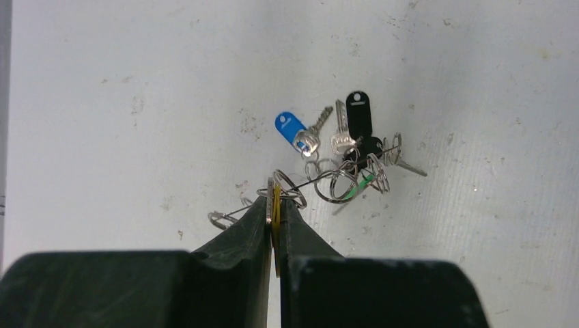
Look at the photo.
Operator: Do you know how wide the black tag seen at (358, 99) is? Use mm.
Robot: Close to 21 millimeters.
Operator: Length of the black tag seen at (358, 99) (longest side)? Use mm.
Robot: 43 millimeters end to end.
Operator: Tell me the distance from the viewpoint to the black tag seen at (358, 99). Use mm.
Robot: It's 282 millimeters away.
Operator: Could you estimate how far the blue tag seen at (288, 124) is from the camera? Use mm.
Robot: About 301 millimeters.
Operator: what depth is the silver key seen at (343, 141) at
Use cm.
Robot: Approximately 28.8 centimeters.
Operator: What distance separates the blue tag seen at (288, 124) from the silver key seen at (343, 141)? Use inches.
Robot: Looks like 2.3 inches.
